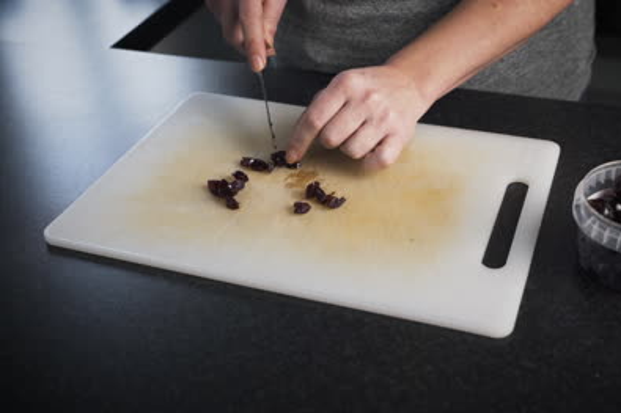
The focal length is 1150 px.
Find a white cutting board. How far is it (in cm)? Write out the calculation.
Position in the image: (323, 250)
Opposite edges: (77, 198), (535, 236)
Span in the image = √((535 − 77)² + (236 − 198)²) = 460 px
True span ≈ 37.4 cm
Depth = focal length × true span ÷ span in the image = 1150 × 37.4 ÷ 460 = 93.5 cm
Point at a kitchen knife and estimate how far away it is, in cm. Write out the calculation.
Position in the image: (266, 107)
Opposite edges: (263, 68), (275, 148)
Span in the image = √((275 − 263)² + (148 − 68)²) = 81 px
True span ≈ 7.4 cm
Depth = focal length × true span ÷ span in the image = 1150 × 7.4 ÷ 81 = 105.1 cm
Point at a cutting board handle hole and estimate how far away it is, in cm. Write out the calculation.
Position in the image: (505, 225)
Opposite edges: (491, 267), (519, 182)
Span in the image = √((519 − 491)² + (267 − 182)²) = 89 px
True span ≈ 7.3 cm
Depth = focal length × true span ÷ span in the image = 1150 × 7.3 ÷ 89 = 94.3 cm
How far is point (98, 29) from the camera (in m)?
1.293
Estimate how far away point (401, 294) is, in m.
0.863
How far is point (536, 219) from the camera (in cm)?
93.1
